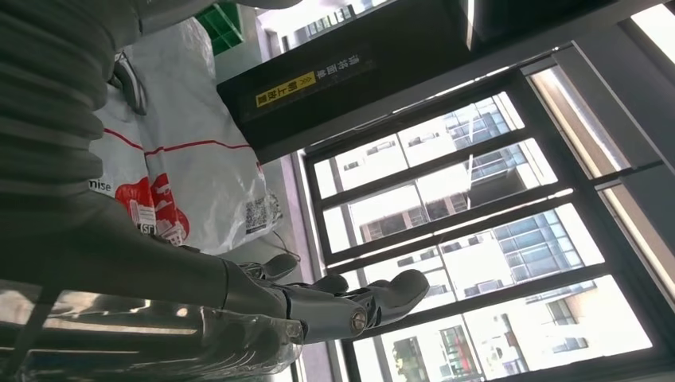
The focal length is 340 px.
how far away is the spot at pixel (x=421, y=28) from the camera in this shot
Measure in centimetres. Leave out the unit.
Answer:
44.7
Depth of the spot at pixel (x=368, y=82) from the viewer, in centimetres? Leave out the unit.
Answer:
45.4
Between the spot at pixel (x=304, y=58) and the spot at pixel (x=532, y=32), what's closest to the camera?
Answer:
spot at pixel (x=532, y=32)
